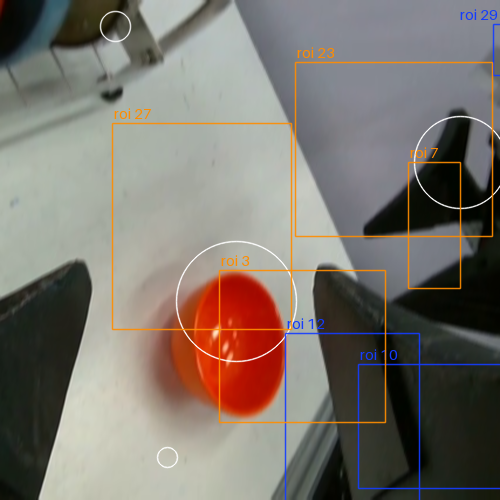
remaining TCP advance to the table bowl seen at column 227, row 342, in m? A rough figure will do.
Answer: 0.09 m
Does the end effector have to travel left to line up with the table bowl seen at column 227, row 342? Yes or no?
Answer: No
